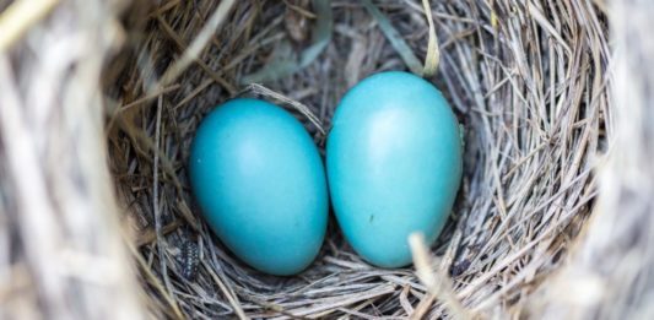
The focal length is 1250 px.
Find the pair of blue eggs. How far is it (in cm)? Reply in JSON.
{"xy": [361, 174], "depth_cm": 18.1}
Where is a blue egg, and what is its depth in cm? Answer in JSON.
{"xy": [393, 166], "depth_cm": 17.8}
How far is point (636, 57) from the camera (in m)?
0.152
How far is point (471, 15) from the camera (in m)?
0.195
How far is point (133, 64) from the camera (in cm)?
17.7
